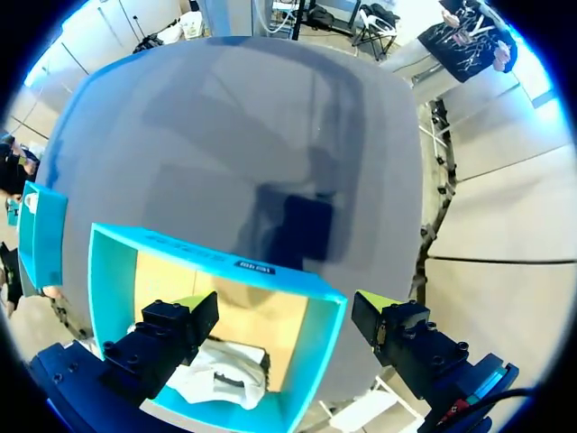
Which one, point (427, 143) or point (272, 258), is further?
point (427, 143)

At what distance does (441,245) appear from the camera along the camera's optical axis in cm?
98.4

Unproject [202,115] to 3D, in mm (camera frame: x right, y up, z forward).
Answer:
(-187, 233, 345)

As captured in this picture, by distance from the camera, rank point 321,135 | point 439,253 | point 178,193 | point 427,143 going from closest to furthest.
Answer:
point 178,193 < point 321,135 < point 439,253 < point 427,143

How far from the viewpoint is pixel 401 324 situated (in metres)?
0.061

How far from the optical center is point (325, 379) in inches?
12.28

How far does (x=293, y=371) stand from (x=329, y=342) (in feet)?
0.529

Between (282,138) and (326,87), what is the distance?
19.7cm

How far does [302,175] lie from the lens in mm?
350

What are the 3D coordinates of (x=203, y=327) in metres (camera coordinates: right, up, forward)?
(-0.046, -0.059, 0.086)

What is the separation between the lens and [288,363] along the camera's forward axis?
308 millimetres

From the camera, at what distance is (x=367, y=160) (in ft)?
1.206

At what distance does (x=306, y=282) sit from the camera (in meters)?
0.236

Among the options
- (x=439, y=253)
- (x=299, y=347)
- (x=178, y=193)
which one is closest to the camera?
(x=299, y=347)

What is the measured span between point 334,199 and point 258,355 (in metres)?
0.329

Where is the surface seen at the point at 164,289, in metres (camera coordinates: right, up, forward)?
(-0.241, -0.134, 0.301)

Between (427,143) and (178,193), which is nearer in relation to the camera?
(178,193)

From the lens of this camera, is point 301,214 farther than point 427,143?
No

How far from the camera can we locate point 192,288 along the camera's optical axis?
308mm

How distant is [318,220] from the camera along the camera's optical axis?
345 millimetres

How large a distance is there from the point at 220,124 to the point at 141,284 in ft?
1.233

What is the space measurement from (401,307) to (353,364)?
1.276 feet

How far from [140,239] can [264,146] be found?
0.273 metres
